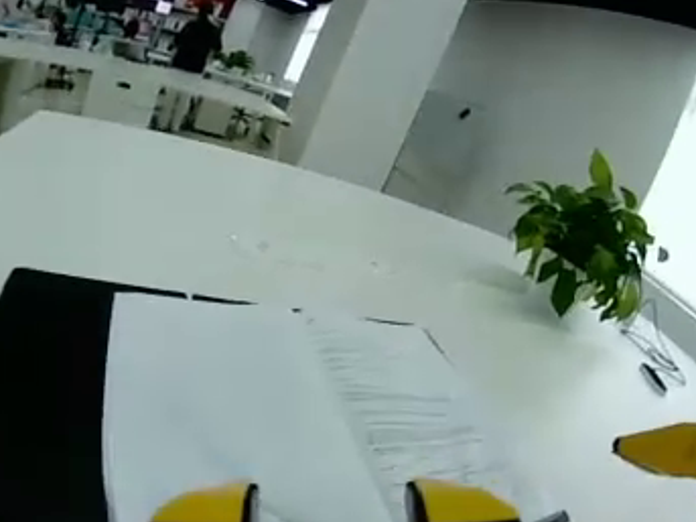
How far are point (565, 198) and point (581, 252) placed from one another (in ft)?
0.50

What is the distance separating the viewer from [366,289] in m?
0.60

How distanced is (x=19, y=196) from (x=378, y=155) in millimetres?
2836

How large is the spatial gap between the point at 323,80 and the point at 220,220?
244.5 centimetres

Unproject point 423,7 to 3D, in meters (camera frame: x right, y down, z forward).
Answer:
(0.537, -1.794, 2.599)

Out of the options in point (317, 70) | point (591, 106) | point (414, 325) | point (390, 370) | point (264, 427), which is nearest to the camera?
point (264, 427)

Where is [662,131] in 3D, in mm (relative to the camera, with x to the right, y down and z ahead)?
(1931, -830, 2012)

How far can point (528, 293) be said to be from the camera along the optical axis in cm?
97.4

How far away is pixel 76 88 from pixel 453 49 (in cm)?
455.8

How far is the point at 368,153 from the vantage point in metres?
3.06

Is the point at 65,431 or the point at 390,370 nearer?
the point at 65,431

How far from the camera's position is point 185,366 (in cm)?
31.3

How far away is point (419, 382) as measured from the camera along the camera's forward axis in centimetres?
41.9

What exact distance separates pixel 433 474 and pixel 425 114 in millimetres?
3879

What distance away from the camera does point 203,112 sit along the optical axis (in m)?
4.55

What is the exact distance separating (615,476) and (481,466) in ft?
0.80

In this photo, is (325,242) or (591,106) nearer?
(325,242)

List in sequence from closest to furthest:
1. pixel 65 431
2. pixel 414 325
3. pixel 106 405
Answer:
pixel 65 431, pixel 106 405, pixel 414 325

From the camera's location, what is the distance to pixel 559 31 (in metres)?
2.76

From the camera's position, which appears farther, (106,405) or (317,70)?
(317,70)

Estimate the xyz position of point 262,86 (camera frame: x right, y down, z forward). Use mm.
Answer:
(-1042, -2190, 4943)

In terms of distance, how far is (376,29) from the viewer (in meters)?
2.58

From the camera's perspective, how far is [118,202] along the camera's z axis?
0.53 m
